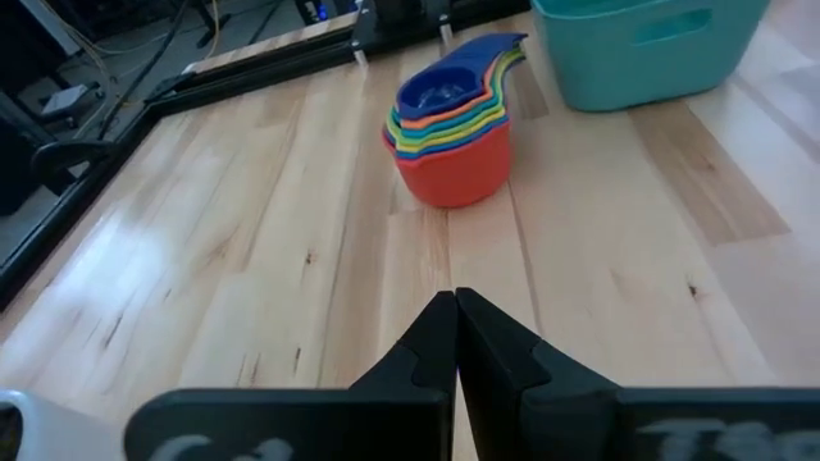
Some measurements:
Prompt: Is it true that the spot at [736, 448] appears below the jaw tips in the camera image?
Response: yes

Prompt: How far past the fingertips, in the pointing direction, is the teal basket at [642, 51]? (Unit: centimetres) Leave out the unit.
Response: 19.1

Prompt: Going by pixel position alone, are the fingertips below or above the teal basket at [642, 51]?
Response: below

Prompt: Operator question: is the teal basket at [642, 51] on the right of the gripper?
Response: yes

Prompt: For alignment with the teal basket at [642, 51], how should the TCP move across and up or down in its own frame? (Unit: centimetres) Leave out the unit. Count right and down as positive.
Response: 13.5, -7.6

